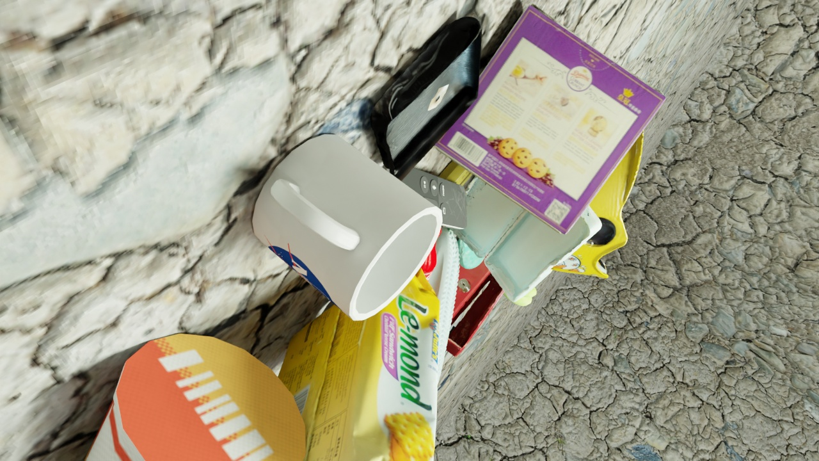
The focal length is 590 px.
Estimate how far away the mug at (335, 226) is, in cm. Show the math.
Edge pixels: (276, 165), (412, 279)
Actual span across the line of sight ≈ 11.5 cm
Apparent span = sqrt((412 - 276)^2 + (279 - 165)^2) = 177 px
Distance from the camera = focal length * actual span / apparent span = 590 * 11.5 / 177 = 38.3 cm
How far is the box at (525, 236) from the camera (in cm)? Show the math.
Edge pixels: (501, 286), (590, 207)
Actual span across the line of sight ≈ 13.1 cm
Apparent span = sqrt((590 - 501)^2 + (286 - 207)^2) = 119 px
Distance from the camera = focal length * actual span / apparent span = 590 * 13.1 / 119 = 64.9 cm
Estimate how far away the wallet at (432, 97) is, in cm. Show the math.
Edge pixels: (480, 27), (378, 148)
Actual span across the line of sight ≈ 12.2 cm
Apparent span = sqrt((480 - 378)^2 + (148 - 27)^2) = 158 px
Distance from the camera = focal length * actual span / apparent span = 590 * 12.2 / 158 = 45.6 cm
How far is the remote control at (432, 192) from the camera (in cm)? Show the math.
Edge pixels: (413, 169), (465, 226)
Actual span across the line of sight ≈ 7.3 cm
Apparent span = sqrt((465 - 413)^2 + (226 - 169)^2) = 77 px
Distance from the camera = focal length * actual span / apparent span = 590 * 7.3 / 77 = 55.9 cm
